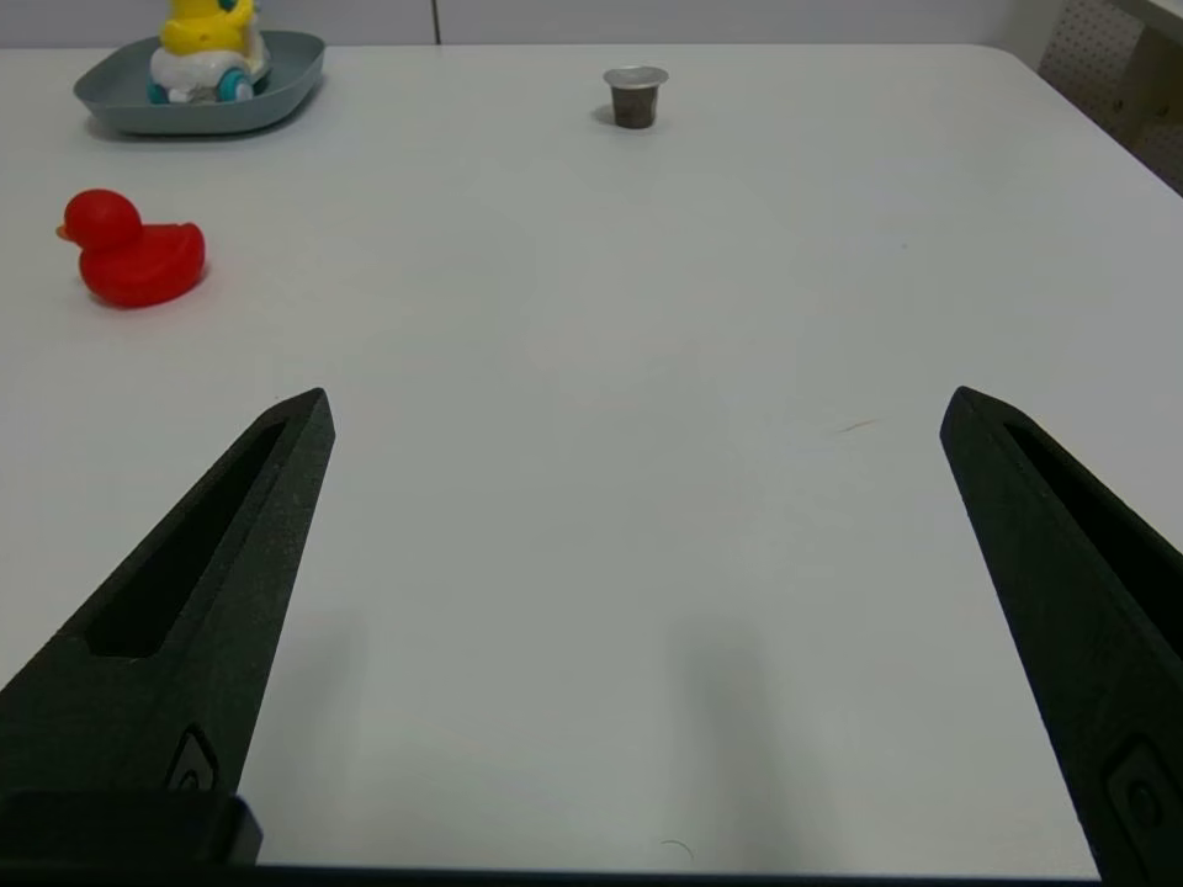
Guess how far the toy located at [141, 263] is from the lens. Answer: 32.3 cm.
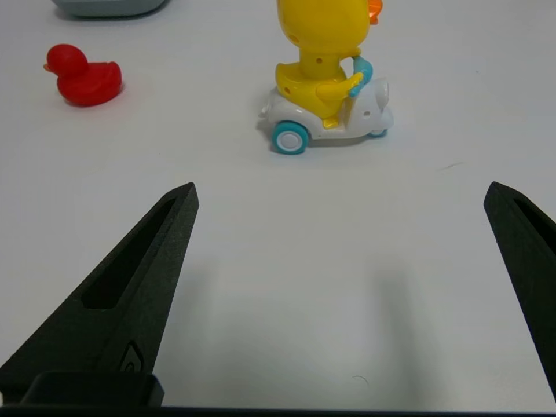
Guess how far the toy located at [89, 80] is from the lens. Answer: 29.9 cm.
